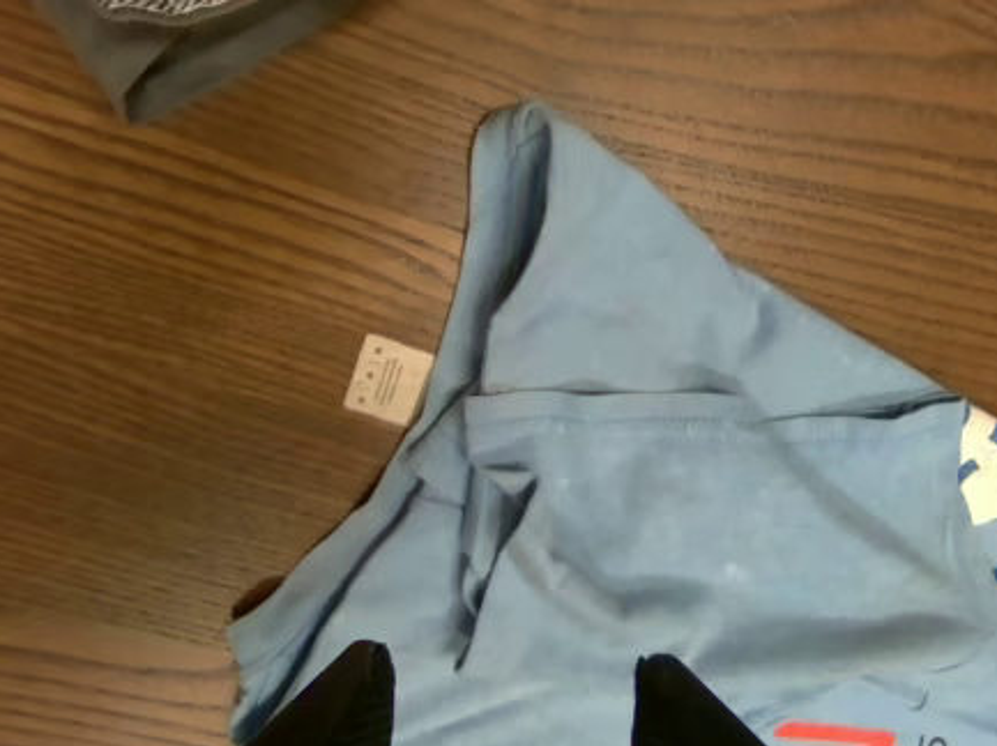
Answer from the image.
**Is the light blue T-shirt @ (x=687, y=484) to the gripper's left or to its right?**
right

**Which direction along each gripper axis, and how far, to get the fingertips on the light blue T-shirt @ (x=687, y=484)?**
Right by 6.2 cm, down by 7.2 cm and forward by 16.6 cm.

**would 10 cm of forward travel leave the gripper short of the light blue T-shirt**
Yes.

